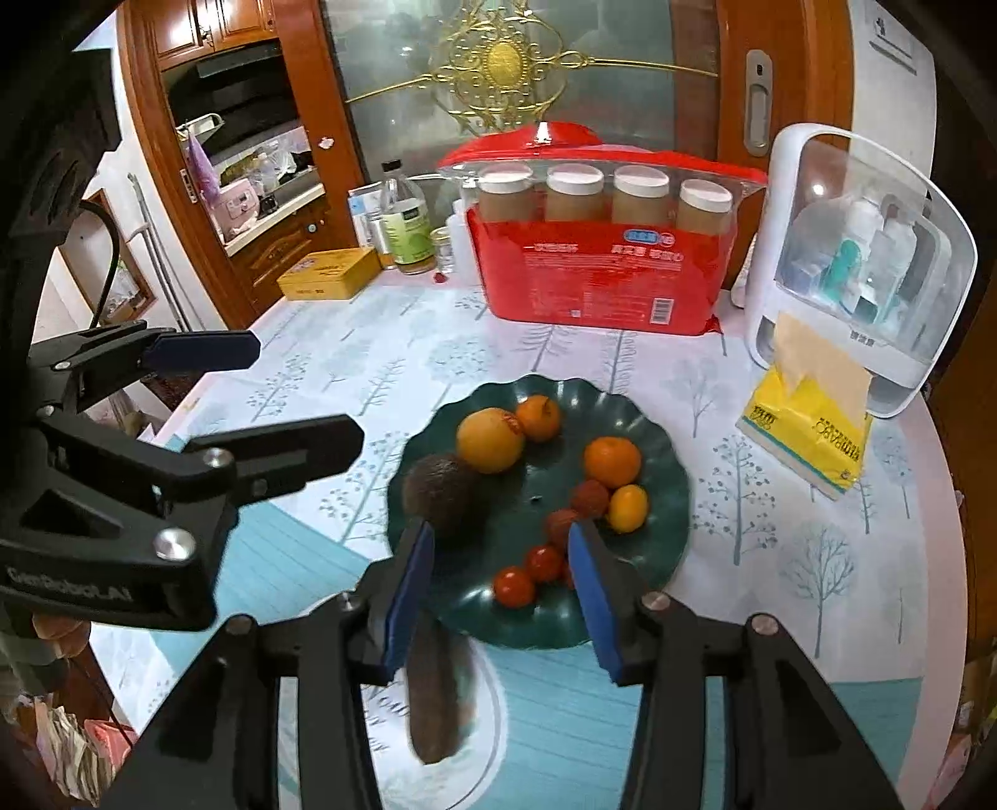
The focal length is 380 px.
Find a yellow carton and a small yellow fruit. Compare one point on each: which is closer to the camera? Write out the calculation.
Yellow carton: at (327, 274), depth ≈ 54.8 cm
Small yellow fruit: at (628, 505), depth ≈ 26.3 cm
Compare the depths: 26.3 < 54.8
Closer to the camera: small yellow fruit
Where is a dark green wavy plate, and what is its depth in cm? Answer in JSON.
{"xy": [548, 471], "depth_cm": 31.8}
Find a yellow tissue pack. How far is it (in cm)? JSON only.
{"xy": [804, 412], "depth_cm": 25.8}
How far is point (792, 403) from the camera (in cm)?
26.6
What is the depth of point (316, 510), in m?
0.328
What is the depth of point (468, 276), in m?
0.530
